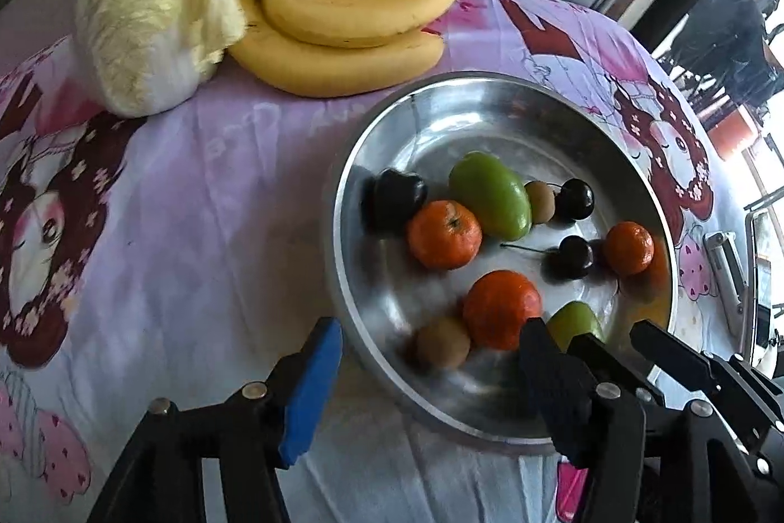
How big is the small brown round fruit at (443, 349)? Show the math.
Physical size ≈ 2.5 cm
Edge pixels: (443, 317), (443, 368)
Size in pixels = 368 − 317 = 51 px
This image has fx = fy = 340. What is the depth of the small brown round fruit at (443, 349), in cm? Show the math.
Depth = focal length × physical size / size in pixels = 340 × 2.5 / 51 = 16.7 cm
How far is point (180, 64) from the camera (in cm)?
14.2
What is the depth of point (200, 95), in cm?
18.7
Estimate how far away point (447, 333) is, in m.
0.16
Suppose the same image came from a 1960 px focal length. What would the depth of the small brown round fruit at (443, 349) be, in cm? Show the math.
Depth = focal length × physical size / size in pixels = 1960 × 2.5 / 51 = 96.1 cm
